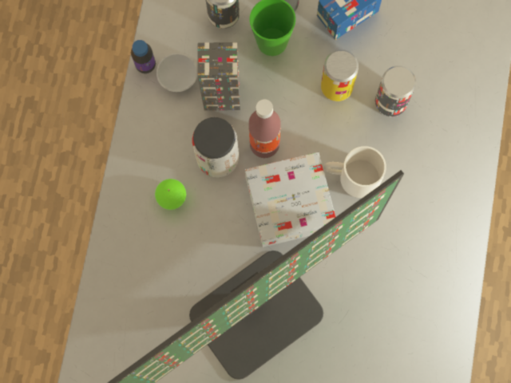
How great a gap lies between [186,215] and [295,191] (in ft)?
0.740

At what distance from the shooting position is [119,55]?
285.5cm

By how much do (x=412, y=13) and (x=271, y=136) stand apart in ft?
1.461

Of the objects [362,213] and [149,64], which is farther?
[149,64]

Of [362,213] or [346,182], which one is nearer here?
[362,213]

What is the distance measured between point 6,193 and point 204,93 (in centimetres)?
113.3

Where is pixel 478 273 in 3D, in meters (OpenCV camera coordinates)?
(0.432, 0.159, 1.851)

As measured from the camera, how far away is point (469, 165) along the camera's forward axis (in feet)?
6.237

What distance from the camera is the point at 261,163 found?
75.06 inches

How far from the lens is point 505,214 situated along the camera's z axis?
2730mm

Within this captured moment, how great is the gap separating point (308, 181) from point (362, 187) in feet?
0.337

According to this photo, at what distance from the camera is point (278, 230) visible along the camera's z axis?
5.923 feet

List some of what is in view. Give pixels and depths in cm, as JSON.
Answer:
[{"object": "can", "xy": [339, 75], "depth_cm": 181.9}, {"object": "box", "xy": [290, 198], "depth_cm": 182.0}]

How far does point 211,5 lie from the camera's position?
6.147 ft

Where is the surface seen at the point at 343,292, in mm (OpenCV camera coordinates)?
(170, 195, 1845)

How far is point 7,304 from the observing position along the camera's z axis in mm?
2686

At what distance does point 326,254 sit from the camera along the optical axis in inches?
66.01
